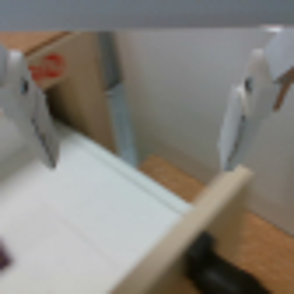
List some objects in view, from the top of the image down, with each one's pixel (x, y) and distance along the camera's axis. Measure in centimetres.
open white drawer: [89, 225], 31.6 cm
black drawer handle: [211, 274], 23.5 cm

